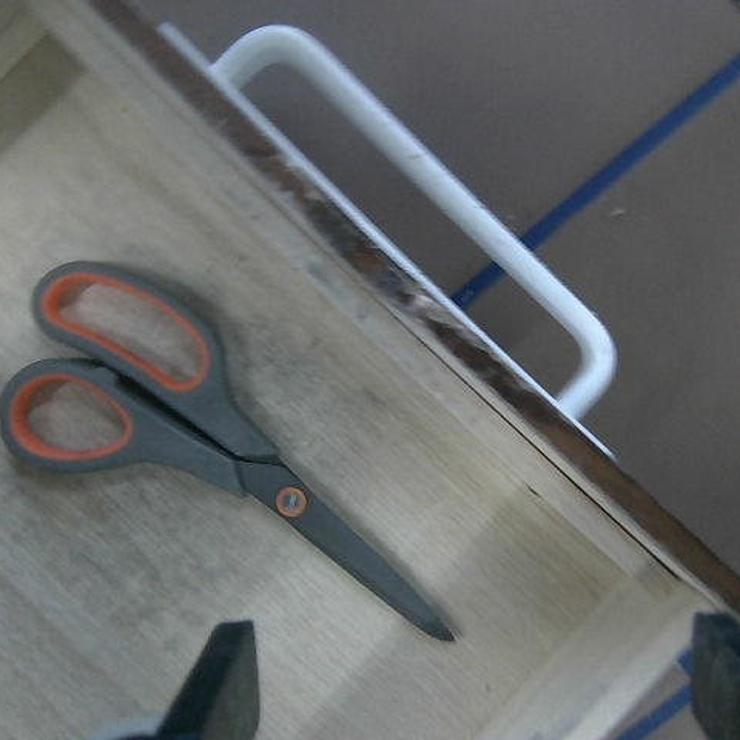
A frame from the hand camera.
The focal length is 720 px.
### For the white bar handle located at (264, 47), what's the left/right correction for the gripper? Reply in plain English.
2.4 inches to the left to line up with the white bar handle located at (264, 47).

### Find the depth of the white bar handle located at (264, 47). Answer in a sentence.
The camera is 8.9 inches from the white bar handle located at (264, 47).

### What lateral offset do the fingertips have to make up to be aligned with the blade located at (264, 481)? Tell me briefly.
Approximately 2.7 inches to the left.

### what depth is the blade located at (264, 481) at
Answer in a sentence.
The camera is 10.3 inches from the blade located at (264, 481).

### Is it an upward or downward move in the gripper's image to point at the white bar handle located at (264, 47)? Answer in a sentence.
The gripper should go up.

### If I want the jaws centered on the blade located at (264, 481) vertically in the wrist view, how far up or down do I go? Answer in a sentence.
It's 0.3 inches up.

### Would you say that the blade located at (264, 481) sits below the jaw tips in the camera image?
No.

